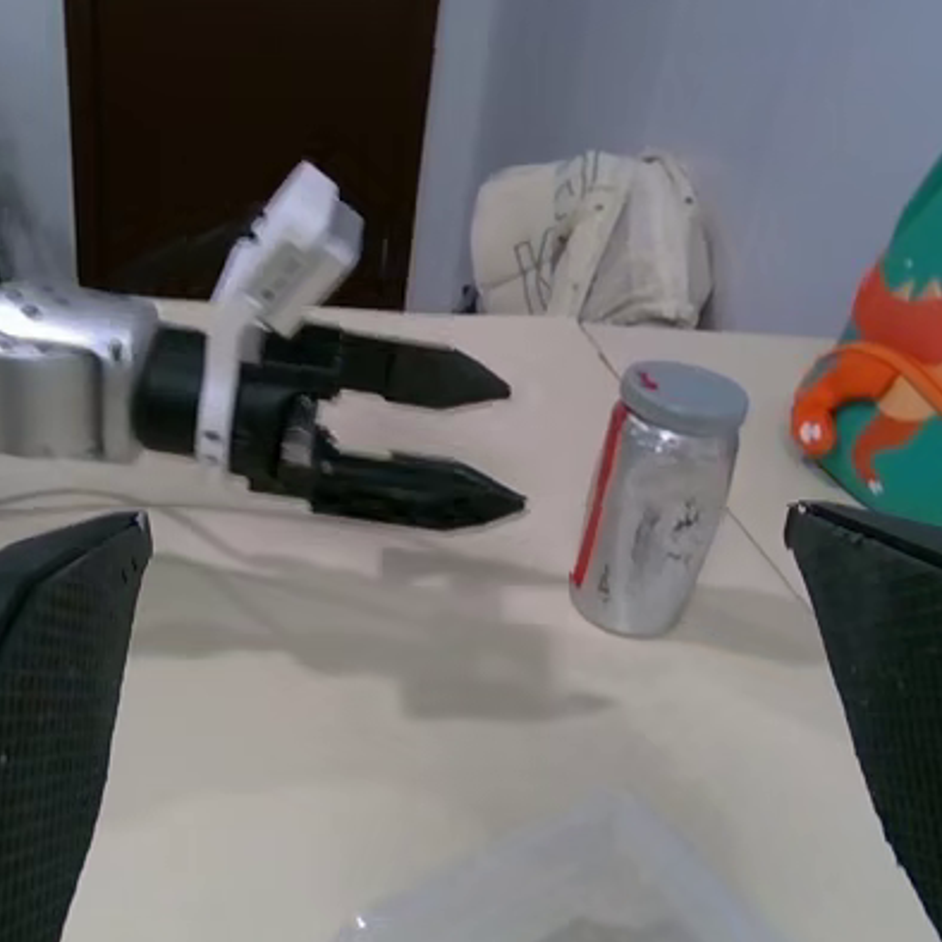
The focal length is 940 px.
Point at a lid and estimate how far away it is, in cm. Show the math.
Location: (673, 395)
Edges: (621, 383), (744, 413)
Size in pixels = sqrt((744 - 621)^2 + (413 - 383)^2) = 127 px
Physical size: about 4.9 cm
Depth = focal length * physical size / size in pixels = 940 * 4.9 / 127 = 36.3 cm
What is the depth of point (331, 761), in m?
0.325
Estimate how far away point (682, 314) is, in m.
1.224
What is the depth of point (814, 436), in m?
0.556
